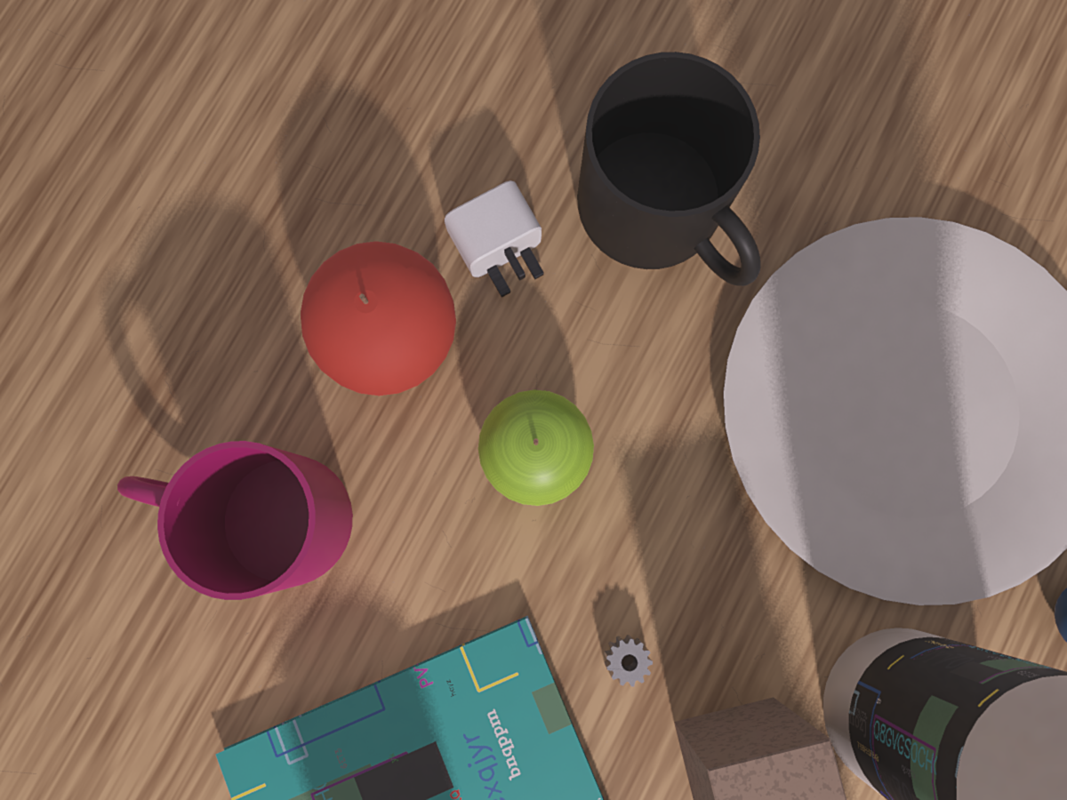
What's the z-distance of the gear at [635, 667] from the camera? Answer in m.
0.474
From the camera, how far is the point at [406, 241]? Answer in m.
0.522
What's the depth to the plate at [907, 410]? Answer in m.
0.504
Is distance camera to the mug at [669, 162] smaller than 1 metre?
Yes
